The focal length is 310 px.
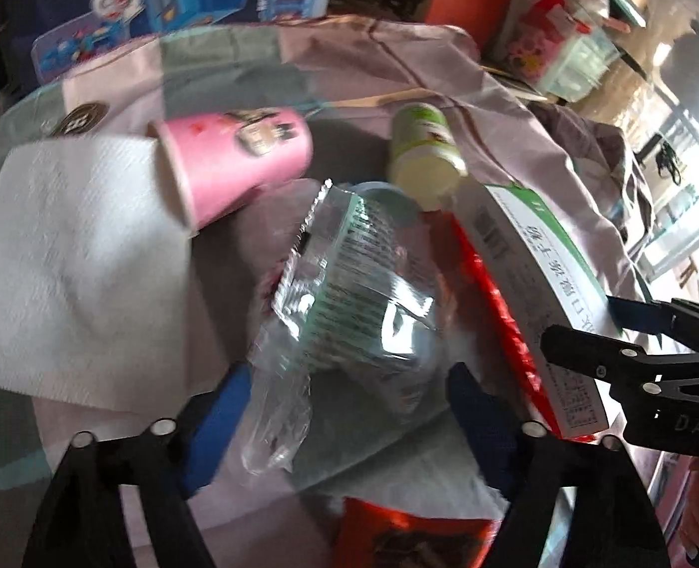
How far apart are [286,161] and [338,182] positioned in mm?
59

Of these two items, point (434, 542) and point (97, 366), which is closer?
point (434, 542)

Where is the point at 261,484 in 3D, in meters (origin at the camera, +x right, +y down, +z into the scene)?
(-0.041, 0.094, 0.117)

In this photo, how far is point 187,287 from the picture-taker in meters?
0.154

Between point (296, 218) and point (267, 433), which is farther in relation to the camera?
point (296, 218)

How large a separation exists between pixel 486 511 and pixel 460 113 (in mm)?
362

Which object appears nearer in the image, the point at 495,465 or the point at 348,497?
the point at 495,465

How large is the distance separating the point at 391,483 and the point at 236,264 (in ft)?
0.477

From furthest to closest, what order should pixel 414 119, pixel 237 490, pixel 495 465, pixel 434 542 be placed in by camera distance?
pixel 414 119
pixel 237 490
pixel 434 542
pixel 495 465

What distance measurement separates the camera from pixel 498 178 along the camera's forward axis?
0.268 m

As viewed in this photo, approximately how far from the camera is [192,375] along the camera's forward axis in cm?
13.3

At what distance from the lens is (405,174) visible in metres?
0.196

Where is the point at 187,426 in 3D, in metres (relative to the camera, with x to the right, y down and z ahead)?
(-0.044, 0.039, 0.069)

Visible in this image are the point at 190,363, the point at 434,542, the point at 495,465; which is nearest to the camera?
the point at 495,465

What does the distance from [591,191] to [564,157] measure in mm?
195

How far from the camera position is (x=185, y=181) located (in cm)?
11.8

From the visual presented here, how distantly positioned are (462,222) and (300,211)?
89mm

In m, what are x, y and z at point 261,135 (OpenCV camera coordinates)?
(-0.047, -0.080, 0.147)

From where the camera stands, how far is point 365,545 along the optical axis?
0.313 ft

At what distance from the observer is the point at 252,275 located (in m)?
0.166

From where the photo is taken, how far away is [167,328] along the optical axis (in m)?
0.140

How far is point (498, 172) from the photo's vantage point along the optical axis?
273 millimetres

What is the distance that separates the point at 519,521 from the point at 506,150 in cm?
35.2
